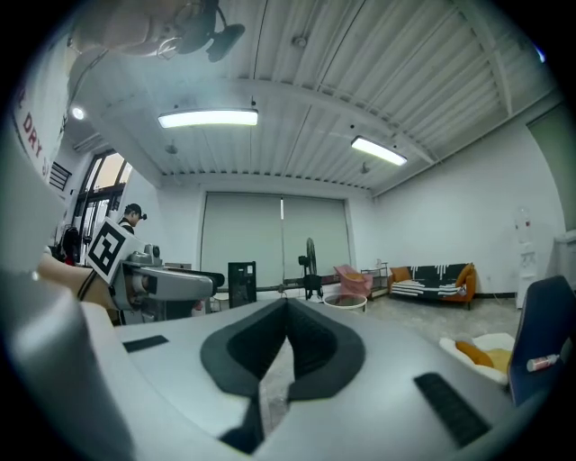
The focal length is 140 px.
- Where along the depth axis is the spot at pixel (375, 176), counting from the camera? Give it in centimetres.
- ~299.7 cm
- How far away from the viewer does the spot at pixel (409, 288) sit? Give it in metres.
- ~2.019 m
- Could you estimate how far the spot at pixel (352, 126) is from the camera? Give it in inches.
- ~64.1 in
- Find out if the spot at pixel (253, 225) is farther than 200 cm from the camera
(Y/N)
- Y
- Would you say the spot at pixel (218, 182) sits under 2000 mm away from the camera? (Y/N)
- N
